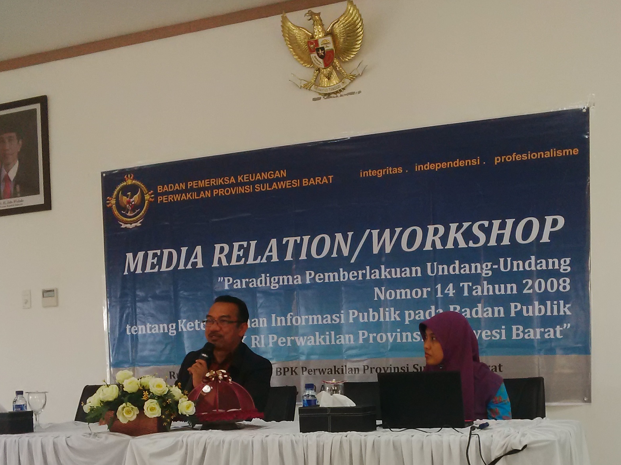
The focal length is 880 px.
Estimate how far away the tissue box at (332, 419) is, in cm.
308.1
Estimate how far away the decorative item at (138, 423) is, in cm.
337.5
